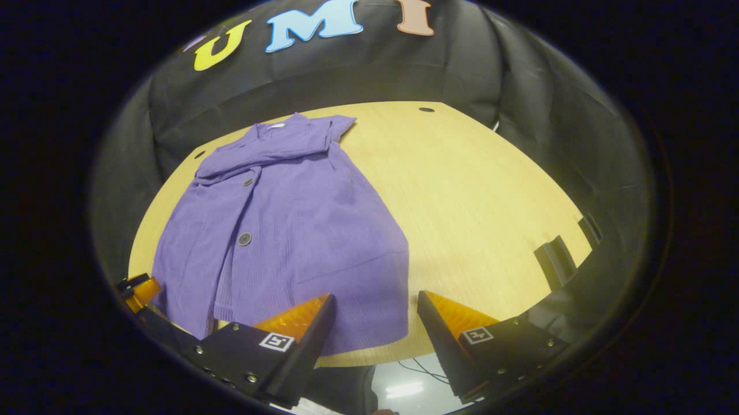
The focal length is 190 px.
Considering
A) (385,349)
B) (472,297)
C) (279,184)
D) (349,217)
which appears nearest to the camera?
(385,349)

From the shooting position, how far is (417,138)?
0.364m

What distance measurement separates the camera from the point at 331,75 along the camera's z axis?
0.480m

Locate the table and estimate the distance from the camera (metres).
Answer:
(479,202), 0.230 metres

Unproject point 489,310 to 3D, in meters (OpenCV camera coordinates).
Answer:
(0.119, 0.111, 0.132)

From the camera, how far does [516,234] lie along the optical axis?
0.621ft

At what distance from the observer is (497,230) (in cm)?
19.6

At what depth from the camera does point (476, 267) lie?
0.550 ft

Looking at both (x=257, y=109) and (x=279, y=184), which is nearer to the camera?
(x=279, y=184)

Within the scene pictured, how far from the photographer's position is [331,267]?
0.166 metres

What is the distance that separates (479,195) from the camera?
0.791 ft

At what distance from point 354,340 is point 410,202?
190 millimetres

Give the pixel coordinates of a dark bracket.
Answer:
(555,262)

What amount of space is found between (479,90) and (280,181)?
819mm

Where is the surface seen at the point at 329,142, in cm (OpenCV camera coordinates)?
(-7.2, -14.0, 30.3)

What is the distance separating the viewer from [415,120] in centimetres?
44.5

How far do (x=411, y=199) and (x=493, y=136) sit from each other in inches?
15.34

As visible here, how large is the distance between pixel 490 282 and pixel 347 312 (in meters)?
0.148

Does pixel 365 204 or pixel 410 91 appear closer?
pixel 365 204
